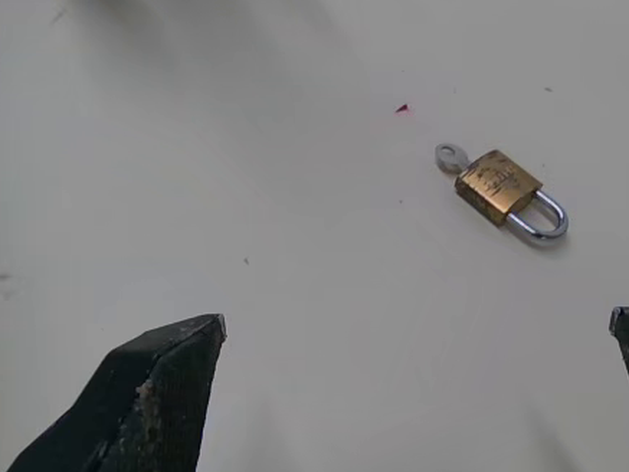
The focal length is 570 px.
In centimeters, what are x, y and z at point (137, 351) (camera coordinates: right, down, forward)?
(-2.4, 1.6, 7.8)

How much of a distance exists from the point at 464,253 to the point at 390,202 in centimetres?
3.3

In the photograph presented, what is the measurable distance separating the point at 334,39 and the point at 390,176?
0.269ft

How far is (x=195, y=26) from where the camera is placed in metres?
0.26

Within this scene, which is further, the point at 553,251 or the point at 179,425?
the point at 553,251

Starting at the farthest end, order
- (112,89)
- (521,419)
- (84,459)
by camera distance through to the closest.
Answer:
(112,89)
(521,419)
(84,459)

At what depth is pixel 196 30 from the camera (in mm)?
255

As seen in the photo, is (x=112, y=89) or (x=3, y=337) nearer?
(x=3, y=337)

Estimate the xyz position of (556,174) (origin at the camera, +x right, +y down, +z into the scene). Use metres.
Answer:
(0.094, -0.024, 0.215)

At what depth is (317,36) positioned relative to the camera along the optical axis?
0.26m

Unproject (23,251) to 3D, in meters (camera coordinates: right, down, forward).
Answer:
(-0.093, 0.005, 0.189)

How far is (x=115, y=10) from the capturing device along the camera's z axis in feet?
0.85

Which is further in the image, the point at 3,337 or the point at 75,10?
the point at 75,10

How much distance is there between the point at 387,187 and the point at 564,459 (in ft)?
0.36

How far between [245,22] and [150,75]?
0.170 feet

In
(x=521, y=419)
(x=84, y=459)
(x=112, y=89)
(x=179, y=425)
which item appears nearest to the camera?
(x=84, y=459)

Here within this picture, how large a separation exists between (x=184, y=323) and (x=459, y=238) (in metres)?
0.12

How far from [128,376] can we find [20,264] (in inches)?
5.24

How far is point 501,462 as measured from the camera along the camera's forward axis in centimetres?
14.7

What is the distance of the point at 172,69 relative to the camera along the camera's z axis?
240 millimetres

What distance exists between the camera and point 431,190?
20.8 centimetres

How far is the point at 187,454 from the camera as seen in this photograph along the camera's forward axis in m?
0.08

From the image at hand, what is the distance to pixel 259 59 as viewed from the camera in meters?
0.25
